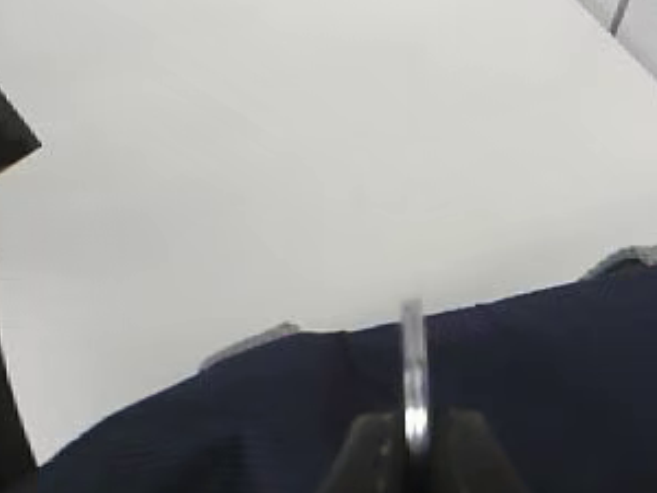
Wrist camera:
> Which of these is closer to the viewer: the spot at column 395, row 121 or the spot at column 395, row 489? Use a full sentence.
In the depth comparison of the spot at column 395, row 121 and the spot at column 395, row 489, the closer one is the spot at column 395, row 489.
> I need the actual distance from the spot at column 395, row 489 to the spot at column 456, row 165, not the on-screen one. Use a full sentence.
The estimated distance from the spot at column 456, row 165 to the spot at column 395, row 489 is 435 mm.
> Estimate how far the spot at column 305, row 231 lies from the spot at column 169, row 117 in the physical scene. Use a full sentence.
The actual distance between the spot at column 169, row 117 and the spot at column 305, row 231 is close to 94 mm.
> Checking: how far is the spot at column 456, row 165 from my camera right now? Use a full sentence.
The distance between the lens and the spot at column 456, row 165 is 524 mm.
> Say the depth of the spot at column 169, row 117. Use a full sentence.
The spot at column 169, row 117 lies at roughly 533 mm from the camera.
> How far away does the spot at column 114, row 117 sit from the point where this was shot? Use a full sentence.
The spot at column 114, row 117 sits 530 mm from the camera.
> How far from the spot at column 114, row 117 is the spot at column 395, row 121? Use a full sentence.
Taking depth into account, the spot at column 395, row 121 and the spot at column 114, row 117 are 136 mm apart.
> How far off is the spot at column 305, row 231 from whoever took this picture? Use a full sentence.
The distance from the camera to the spot at column 305, row 231 is 495 mm.
